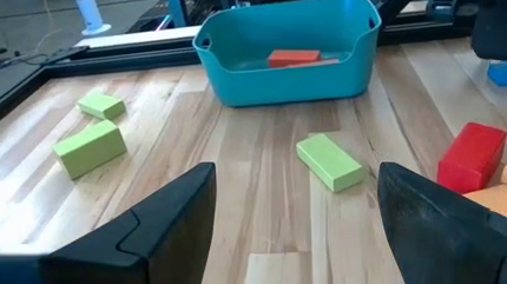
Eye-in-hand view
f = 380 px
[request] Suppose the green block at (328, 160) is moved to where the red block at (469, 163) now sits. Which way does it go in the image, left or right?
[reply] right
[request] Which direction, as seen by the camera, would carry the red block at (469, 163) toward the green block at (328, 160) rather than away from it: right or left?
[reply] left
